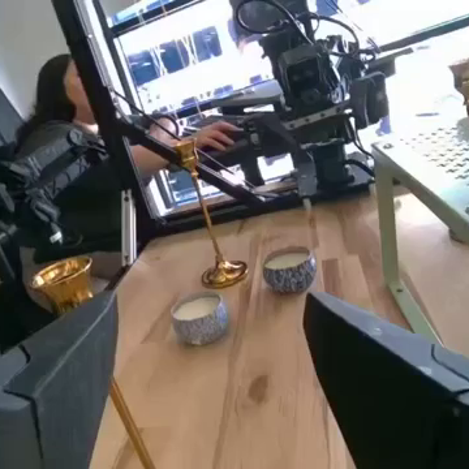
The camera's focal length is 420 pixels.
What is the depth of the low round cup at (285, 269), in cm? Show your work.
True size ≈ 5.8 cm
Endpoints: (263, 269), (315, 269)
Apparent size = 315 - 263 = 52 px
Depth = focal length * true size / apparent size = 420 * 5.8 / 52 = 46.8 cm
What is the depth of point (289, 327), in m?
0.43
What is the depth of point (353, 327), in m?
0.08
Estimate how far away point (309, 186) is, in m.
0.73
